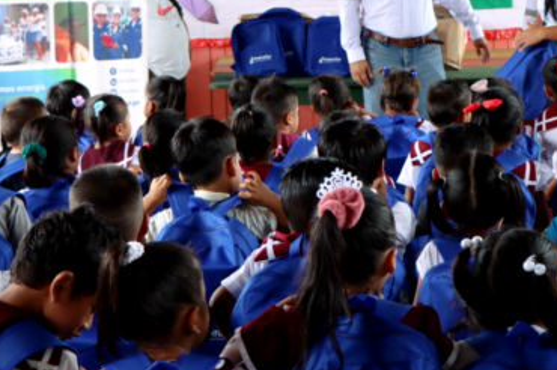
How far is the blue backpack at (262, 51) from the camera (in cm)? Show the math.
Edge pixels: (259, 19), (259, 76)
True span ≈ 30.6 cm
Apparent span = 76 - 19 = 57 px
Focal length ≈ 950 px
Distance from the camera = focal length × true span / apparent span = 950 × 30.6 / 57 = 510.0 cm
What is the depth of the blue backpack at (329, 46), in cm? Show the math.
Edge pixels: (326, 16), (326, 73)
True span ≈ 30.9 cm
Apparent span = 73 - 16 = 57 px
Distance from the camera = focal length × true span / apparent span = 950 × 30.9 / 57 = 515.0 cm
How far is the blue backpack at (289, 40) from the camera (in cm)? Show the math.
Edge pixels: (271, 8), (304, 75)
True span ≈ 40.6 cm
Apparent span = √((304 - 271)² + (75 - 8)²) = 75 px
Distance from the camera = focal length × true span / apparent span = 950 × 40.6 / 75 = 514.3 cm
